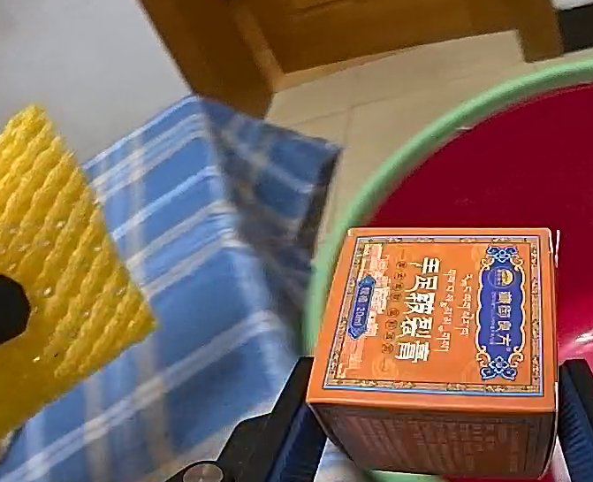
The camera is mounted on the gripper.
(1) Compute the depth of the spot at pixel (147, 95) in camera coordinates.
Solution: 1.530 m
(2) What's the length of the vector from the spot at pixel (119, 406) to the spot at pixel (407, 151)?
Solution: 0.203 m
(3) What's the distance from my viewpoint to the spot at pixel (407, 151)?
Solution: 0.297 m
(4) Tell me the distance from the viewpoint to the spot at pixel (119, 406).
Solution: 0.244 m
